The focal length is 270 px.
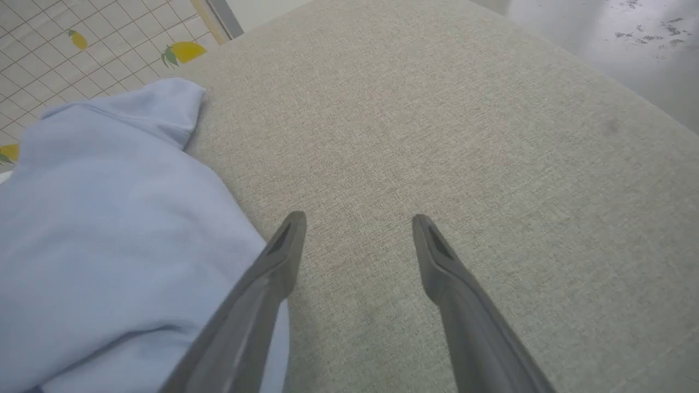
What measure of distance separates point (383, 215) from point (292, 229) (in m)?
0.08

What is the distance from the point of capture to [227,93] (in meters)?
0.26

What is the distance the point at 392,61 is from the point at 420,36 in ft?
0.15

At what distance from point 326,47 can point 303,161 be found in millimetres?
144

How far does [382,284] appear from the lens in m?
0.14

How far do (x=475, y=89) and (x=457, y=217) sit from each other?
0.11 metres

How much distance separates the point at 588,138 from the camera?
0.551 feet

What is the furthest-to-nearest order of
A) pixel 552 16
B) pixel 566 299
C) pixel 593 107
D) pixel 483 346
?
pixel 552 16, pixel 593 107, pixel 566 299, pixel 483 346

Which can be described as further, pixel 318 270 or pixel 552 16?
pixel 552 16

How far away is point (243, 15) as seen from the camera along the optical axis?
869mm

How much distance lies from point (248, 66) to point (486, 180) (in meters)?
0.25

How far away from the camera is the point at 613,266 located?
13.2 cm

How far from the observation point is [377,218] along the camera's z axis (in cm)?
16.2

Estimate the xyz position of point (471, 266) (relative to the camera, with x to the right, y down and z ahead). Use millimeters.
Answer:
(62, 37, 140)

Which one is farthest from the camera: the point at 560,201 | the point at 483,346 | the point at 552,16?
the point at 552,16

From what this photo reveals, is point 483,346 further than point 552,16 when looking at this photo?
No

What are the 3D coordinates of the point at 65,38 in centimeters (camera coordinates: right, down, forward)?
(-68.9, -37.5, 60.6)

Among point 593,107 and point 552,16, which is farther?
point 552,16

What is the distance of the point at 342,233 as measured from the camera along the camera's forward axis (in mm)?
160

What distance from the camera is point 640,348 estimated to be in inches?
4.51

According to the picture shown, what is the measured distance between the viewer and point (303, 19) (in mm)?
314

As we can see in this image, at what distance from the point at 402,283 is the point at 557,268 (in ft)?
0.26

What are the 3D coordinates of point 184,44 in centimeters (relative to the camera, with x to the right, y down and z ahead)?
(-45.4, -40.8, 71.9)
